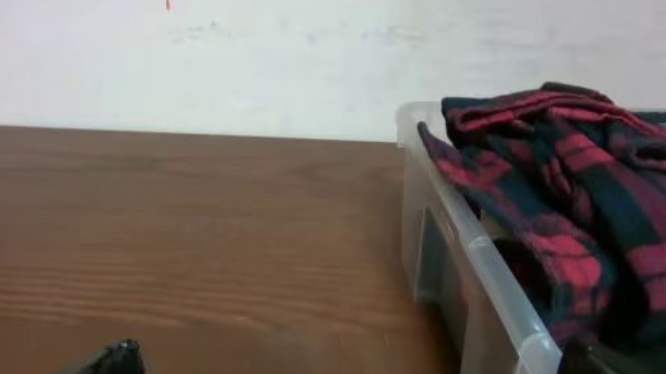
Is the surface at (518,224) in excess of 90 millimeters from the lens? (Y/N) Y
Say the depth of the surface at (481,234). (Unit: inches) 7.8 inches
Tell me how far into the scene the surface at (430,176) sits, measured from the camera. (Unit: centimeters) 24.1 centimeters
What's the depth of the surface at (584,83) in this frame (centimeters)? 57.7 centimeters
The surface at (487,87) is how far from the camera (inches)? 22.9 inches
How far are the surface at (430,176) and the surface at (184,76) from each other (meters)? 0.441 meters
